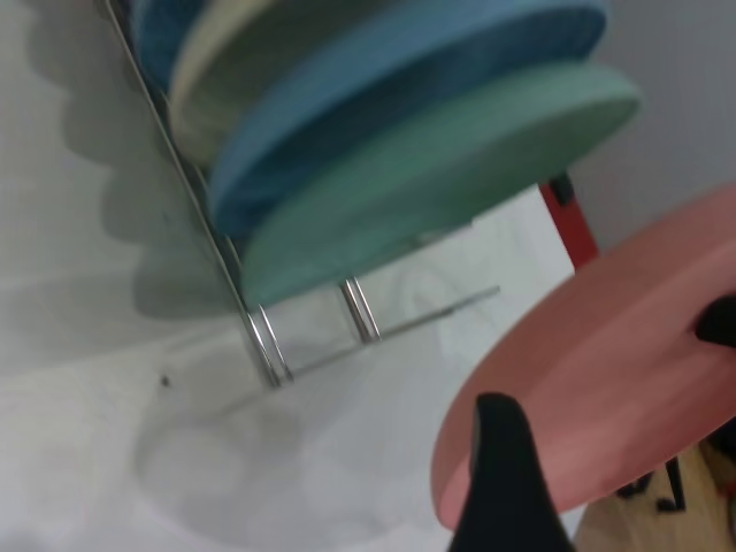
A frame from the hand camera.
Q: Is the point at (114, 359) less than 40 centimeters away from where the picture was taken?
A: yep
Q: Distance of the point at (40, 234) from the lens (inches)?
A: roughly 11.0 inches
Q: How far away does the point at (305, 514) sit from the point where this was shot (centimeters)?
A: roughly 33.6 centimeters
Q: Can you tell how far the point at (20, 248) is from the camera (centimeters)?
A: roughly 27.2 centimeters
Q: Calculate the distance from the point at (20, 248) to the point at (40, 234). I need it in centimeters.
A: roughly 1.1 centimeters
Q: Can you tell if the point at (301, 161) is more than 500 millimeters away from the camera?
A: nope
